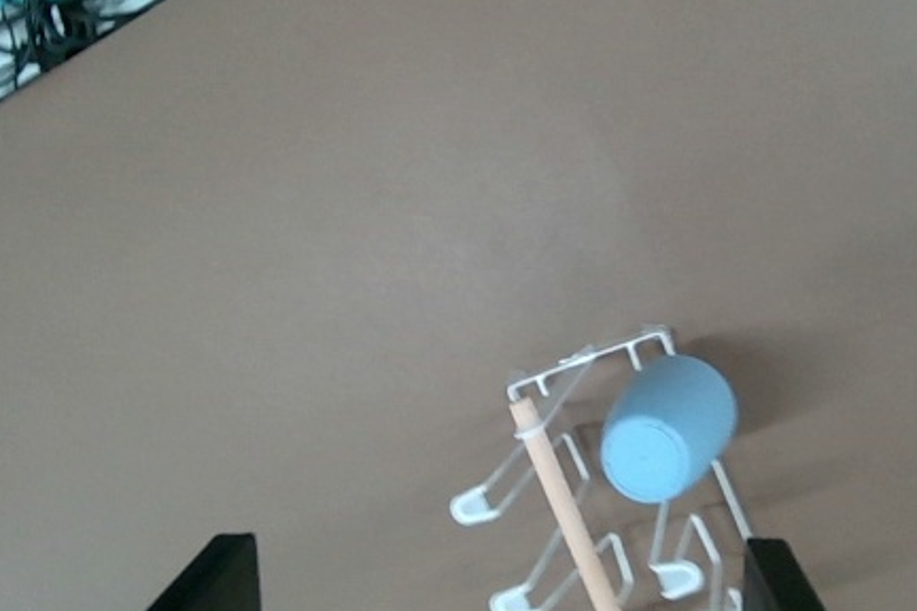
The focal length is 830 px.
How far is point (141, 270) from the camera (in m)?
0.727
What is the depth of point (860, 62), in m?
0.565
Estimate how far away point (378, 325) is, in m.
0.679
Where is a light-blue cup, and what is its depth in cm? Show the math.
Position in the image: (676, 416)
Opposite edges: (623, 397), (710, 462)
Size in pixels = sqrt((710 - 623)^2 + (462 - 397)^2) = 109 px
Actual size ≈ 6.4 cm
Depth = focal length * actual size / size in pixels = 830 * 6.4 / 109 = 48.7 cm
